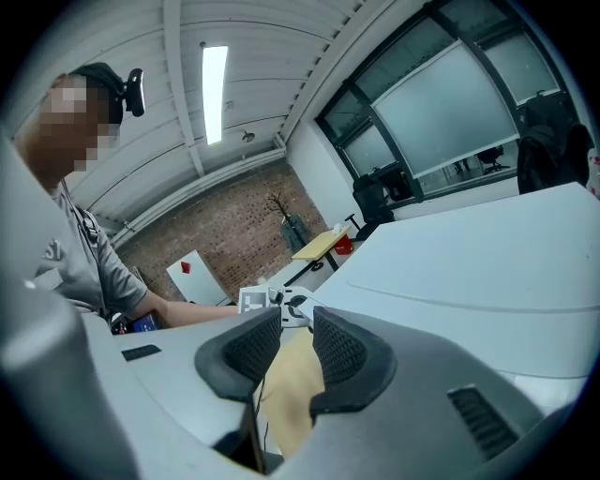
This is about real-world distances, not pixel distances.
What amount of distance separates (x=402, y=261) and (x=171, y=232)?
326.6 cm

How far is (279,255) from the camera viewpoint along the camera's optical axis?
3.063 m

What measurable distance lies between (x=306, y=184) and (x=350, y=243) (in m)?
1.748

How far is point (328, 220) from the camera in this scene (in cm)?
345.7

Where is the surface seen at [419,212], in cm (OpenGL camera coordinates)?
(179.6, 38.5, -168.5)

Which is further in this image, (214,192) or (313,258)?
(214,192)

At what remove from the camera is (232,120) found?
1.752 meters

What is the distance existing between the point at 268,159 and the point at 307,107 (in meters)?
1.374

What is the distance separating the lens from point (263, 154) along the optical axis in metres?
2.687

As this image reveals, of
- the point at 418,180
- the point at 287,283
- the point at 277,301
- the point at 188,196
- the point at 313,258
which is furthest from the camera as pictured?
the point at 287,283

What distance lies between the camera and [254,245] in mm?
2860

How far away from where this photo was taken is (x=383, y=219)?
77.76 inches

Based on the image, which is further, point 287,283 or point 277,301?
point 287,283

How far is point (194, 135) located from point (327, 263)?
324.3 centimetres

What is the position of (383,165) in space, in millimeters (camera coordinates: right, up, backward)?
(1468, 1233, -2022)

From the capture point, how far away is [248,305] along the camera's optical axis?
279mm

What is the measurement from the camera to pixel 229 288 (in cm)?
257.0

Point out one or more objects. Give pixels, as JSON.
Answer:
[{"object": "microwave", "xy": [487, 254]}]
